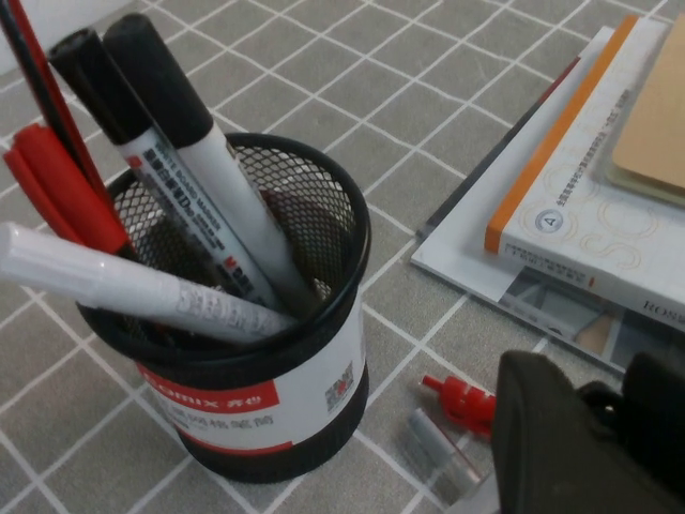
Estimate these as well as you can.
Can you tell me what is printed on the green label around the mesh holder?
The label is red and white, not green.
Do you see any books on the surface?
Yes, there is a stack of books on the right.
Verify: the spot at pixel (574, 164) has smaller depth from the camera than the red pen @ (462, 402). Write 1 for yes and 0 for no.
0
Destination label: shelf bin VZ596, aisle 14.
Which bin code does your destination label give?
VZ596
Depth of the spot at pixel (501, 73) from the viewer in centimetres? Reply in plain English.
About 39.0 centimetres.
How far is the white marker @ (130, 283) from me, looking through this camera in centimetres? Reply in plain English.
The camera is 17.8 centimetres from the white marker @ (130, 283).
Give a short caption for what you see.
Desk with pen holder and stacked books
